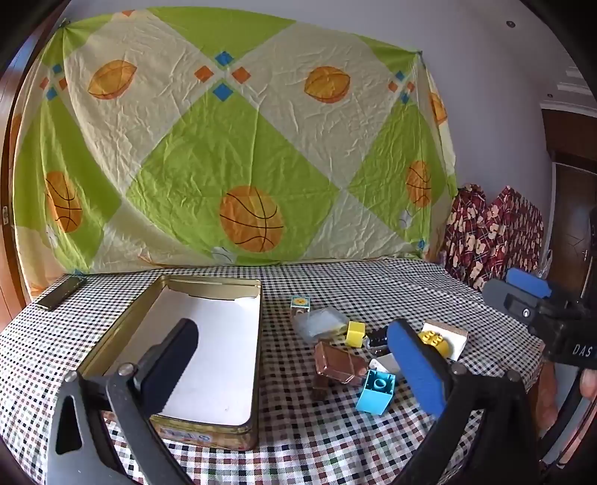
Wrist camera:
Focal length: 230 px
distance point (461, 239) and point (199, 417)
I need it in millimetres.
975
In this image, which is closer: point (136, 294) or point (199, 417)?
point (199, 417)
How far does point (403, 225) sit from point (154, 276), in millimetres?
738
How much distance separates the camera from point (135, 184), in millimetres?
412
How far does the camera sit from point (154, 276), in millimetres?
484
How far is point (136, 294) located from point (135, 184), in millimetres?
244
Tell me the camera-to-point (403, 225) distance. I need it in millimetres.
677
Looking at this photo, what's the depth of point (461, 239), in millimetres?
726
